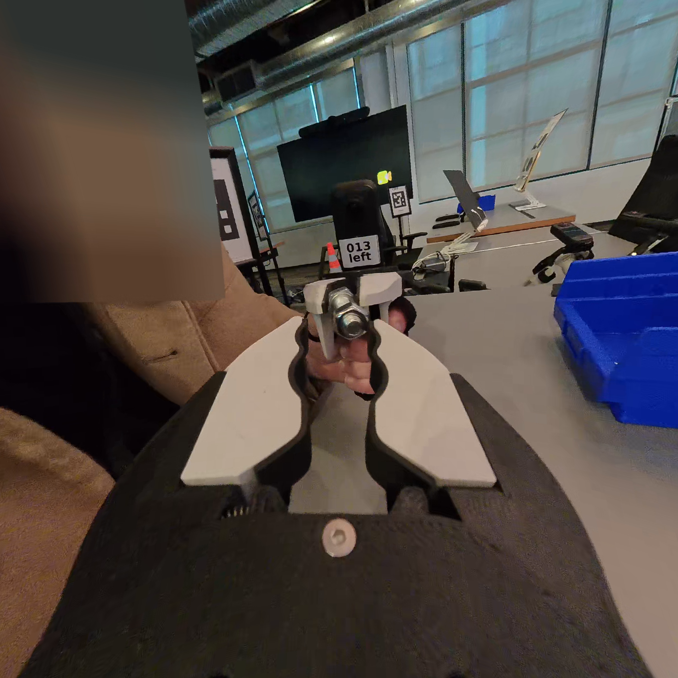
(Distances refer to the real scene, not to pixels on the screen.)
(1) Checking: how far is the spot at pixel (321,94) from the spot at pixel (283,532)?
Solution: about 19.1 ft
(2) Would you say the spot at pixel (283,532) or the spot at pixel (0,480) is farther from the camera?
Solution: the spot at pixel (0,480)
(3) how far away is the spot at pixel (193,428) from the spot at pixel (0,480)
Solution: about 0.5 ft
(4) Between the spot at pixel (392,40) and the spot at pixel (581,37), how far is it?
Solution: about 7.3 ft
(5) i need the depth for the spot at pixel (321,94)
Solution: about 14.5 ft
